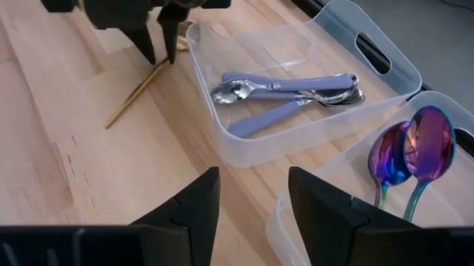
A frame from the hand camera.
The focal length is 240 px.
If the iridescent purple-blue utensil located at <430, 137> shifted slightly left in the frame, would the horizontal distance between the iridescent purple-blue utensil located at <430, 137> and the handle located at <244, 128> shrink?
yes
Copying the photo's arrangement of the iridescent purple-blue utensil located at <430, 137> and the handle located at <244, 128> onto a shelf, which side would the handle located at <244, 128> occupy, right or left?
left
